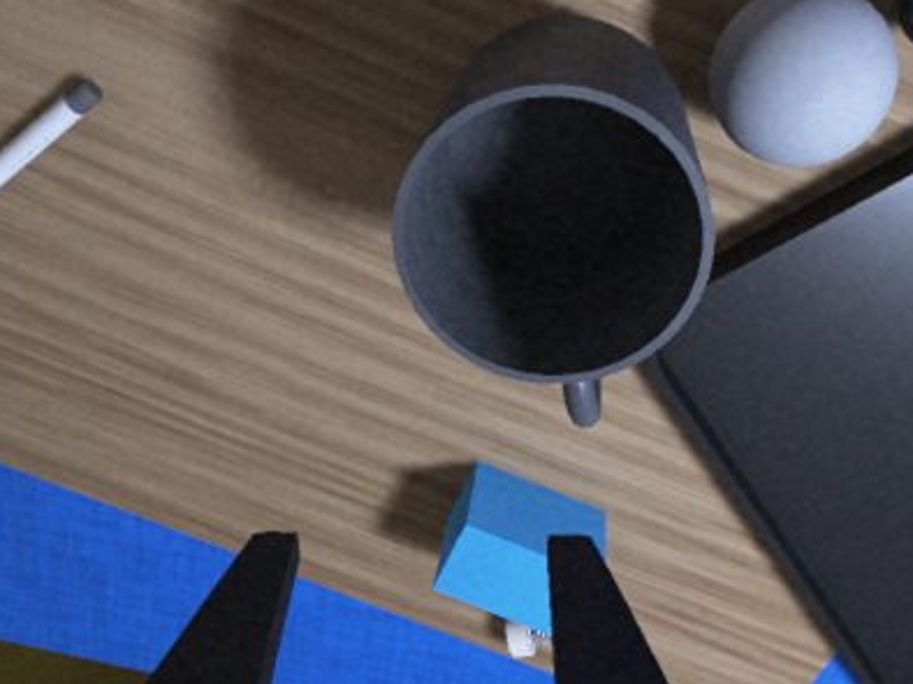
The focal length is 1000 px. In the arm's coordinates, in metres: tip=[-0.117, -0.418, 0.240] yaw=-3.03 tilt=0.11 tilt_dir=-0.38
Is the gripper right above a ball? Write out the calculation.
Ball: pixel (802, 75)
Going straight down, the gripper lands at: (529, 109)
Offset right in the image ≈ 0.081 m
Offset up in the image ≈ 0.026 m
Image right, in the arm's axes = (cos(yaw), sin(yaw)) = (cos(-3.03), sin(-3.03)) = (-0.994, -0.111)
Image up, in the arm's axes = (-sin(yaw), cos(yaw)) = (0.111, -0.994)
Move = offset right × image right + offset up × image up = 0.081 × (-0.994, -0.111) + 0.026 × (0.111, -0.994) = (-0.078, -0.035) m
New position = tip + move = (-0.117, -0.418) + (-0.078, -0.035) = (-0.195, -0.453) m
Distance to move = √((-0.078)² + (-0.035)²) = 0.085 m
Lined up (within 0.02 m)? 0.085 ≥ 0.02, so no
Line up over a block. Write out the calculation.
Block: pixel (508, 543)
Going straight down, the gripper lands at: (529, 109)
Offset right in the image ≈ -0.001 m
Offset up in the image ≈ -0.162 m
Image right, in the arm's axes = (cos(yaw), sin(yaw)) = (cos(-3.03), sin(-3.03)) = (-0.994, -0.111)
Image up, in the arm's axes = (-sin(yaw), cos(yaw)) = (0.111, -0.994)
Move = offset right × image right + offset up × image up = -0.001 × (-0.994, -0.111) + (-0.162) × (0.111, -0.994) = (-0.017, 0.161) m
New position = tip + move = (-0.117, -0.418) + (-0.017, 0.161) = (-0.134, -0.257) m
Distance to move = √((-0.017)² + 0.161²) = 0.162 m
Lined up to begin with (within 0.02 m)? 0.162 ≥ 0.02, so no
